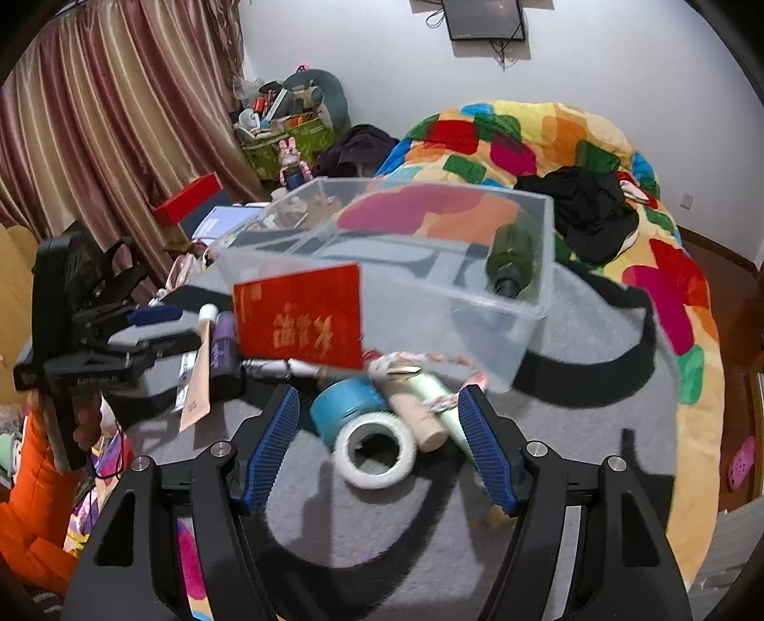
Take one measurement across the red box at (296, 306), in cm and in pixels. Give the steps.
True size ≈ 5.3 cm
Edge pixels: (296, 272), (298, 359)
Size in pixels = √((298 - 296)² + (359 - 272)²) = 87 px
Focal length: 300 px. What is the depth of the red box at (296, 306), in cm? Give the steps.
Depth = focal length × true size / size in pixels = 300 × 5.3 / 87 = 18.3 cm
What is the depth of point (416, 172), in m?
0.64
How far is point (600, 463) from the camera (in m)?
0.12
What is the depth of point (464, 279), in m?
0.26
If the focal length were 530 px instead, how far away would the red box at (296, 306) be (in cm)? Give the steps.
Depth = focal length × true size / size in pixels = 530 × 5.3 / 87 = 32.3 cm
